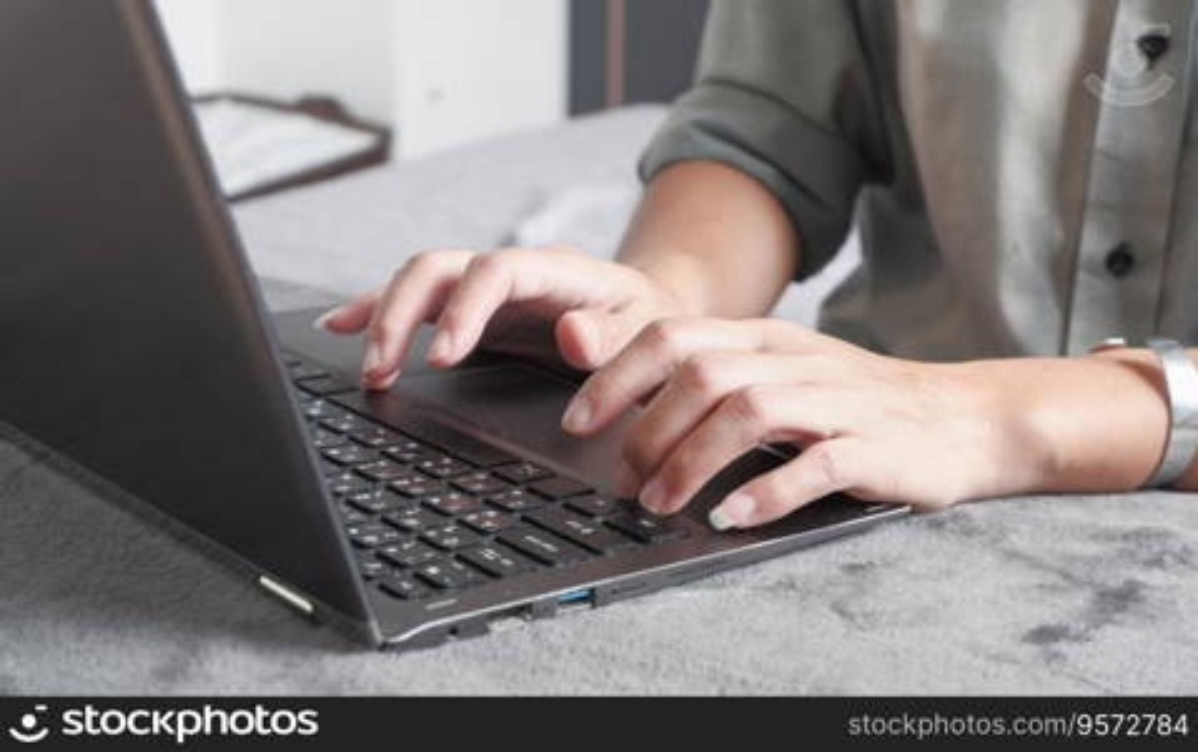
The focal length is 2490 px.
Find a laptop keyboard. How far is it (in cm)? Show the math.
Pixel: (454, 500)
Opposite edges: (309, 434), (675, 540)
Size in the image = sqrt((675 - 309)**2 + (540 - 434)**2) = 381 px
Real size ~ 17.0 cm
Distance from the camera = focal length * real size / size in the image = 2490 * 17.0 / 381 = 111.1 cm
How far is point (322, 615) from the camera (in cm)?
102.6
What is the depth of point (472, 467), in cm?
116.5
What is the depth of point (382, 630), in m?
1.00
